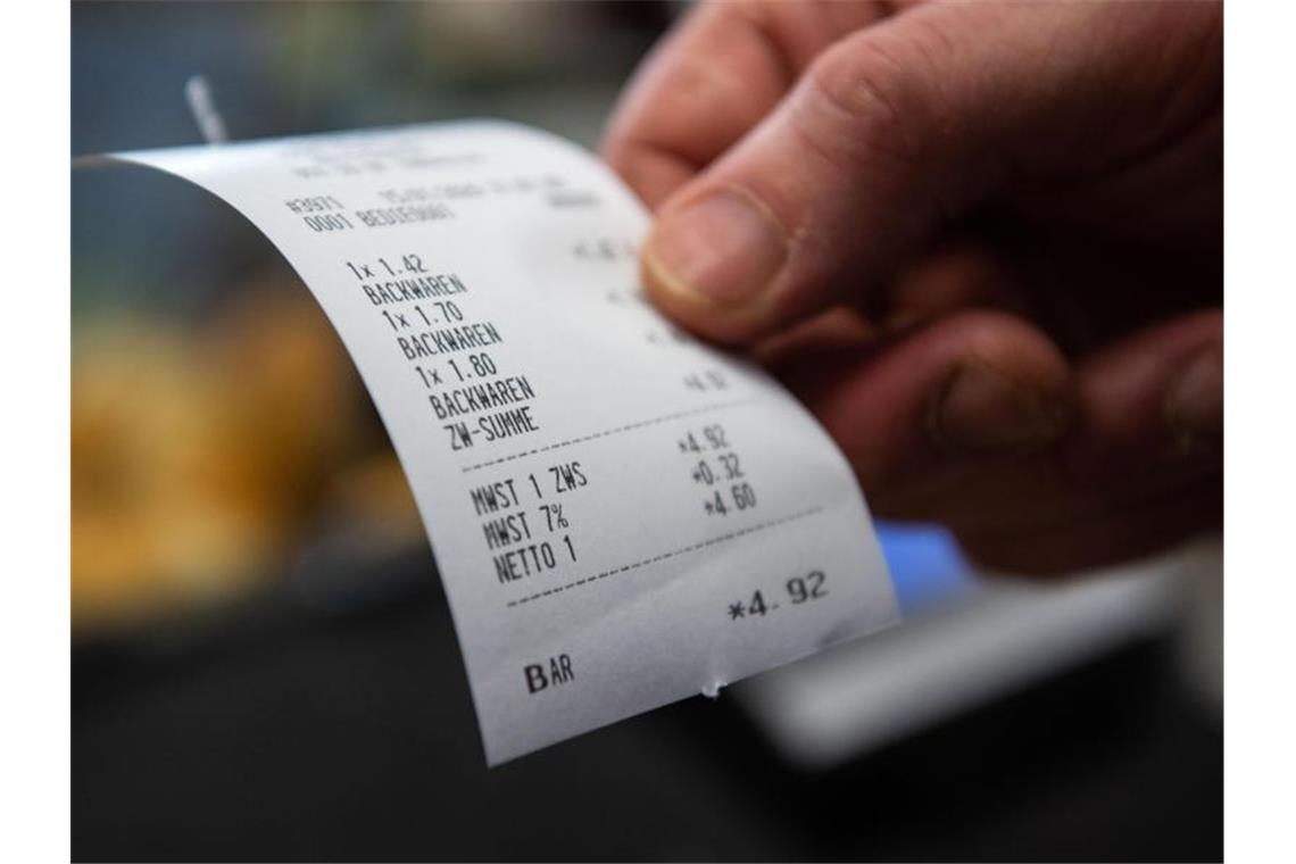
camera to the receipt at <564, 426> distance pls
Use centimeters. approx. 23.1 cm
